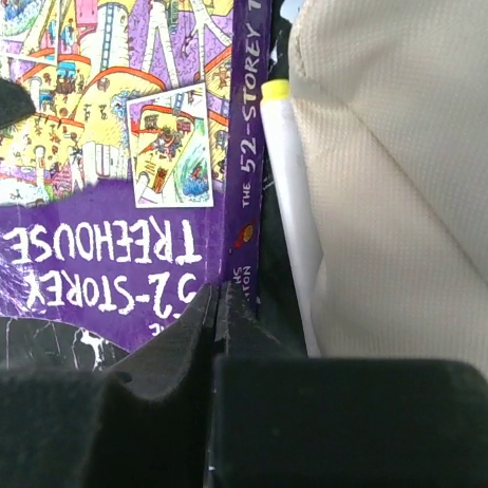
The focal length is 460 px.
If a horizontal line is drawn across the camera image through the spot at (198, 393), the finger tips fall above it.
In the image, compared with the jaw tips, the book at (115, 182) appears higher.
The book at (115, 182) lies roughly 59 millimetres from the fingertips.
